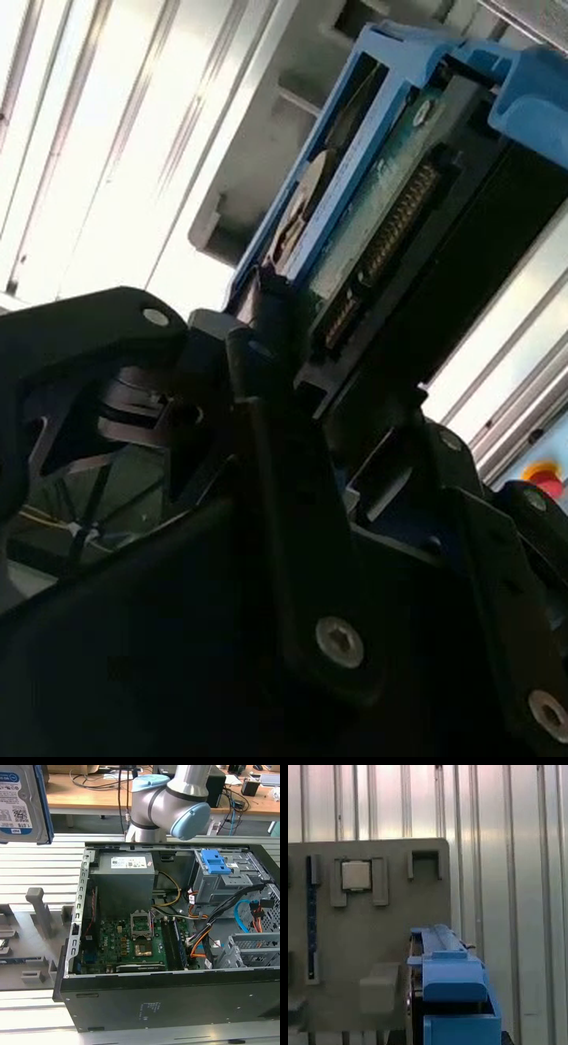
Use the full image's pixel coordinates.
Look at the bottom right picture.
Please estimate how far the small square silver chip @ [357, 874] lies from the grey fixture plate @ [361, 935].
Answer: roughly 7.1 centimetres
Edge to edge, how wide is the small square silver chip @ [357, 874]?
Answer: Maybe 3.3 centimetres.
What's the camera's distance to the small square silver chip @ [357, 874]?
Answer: Roughly 48.4 centimetres from the viewpoint.
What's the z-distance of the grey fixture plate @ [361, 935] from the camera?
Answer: Close to 49.1 centimetres.
